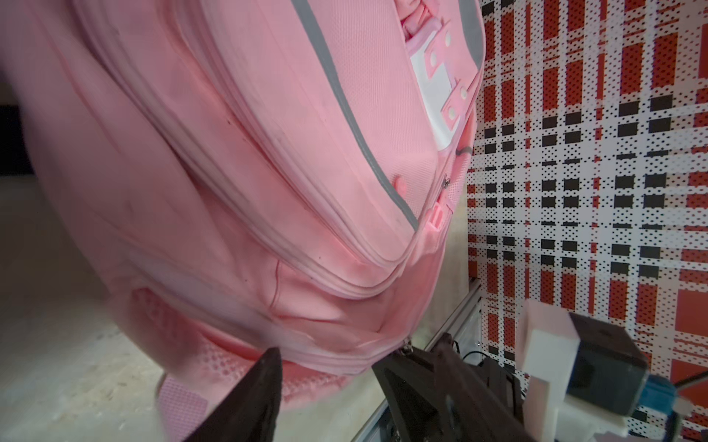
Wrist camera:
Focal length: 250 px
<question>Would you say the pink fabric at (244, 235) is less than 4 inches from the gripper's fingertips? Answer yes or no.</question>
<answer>yes</answer>
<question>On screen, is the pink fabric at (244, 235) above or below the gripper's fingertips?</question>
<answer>above</answer>
